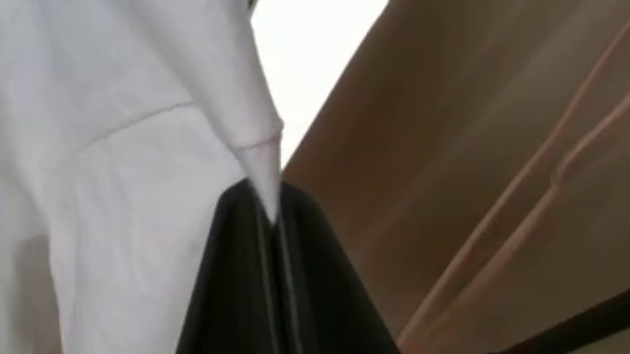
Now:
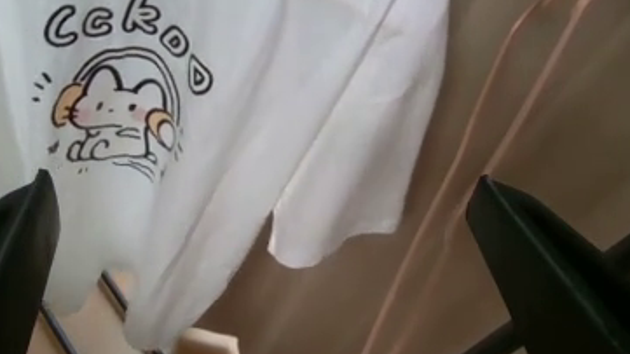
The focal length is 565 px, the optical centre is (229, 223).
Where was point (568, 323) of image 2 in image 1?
on the gripper
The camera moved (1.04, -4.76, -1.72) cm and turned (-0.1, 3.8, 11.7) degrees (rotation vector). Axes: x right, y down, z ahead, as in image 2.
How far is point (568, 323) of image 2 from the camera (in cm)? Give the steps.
In image 1: it moves with the camera, so can't triangulate
Depth ≈ 11.2 cm
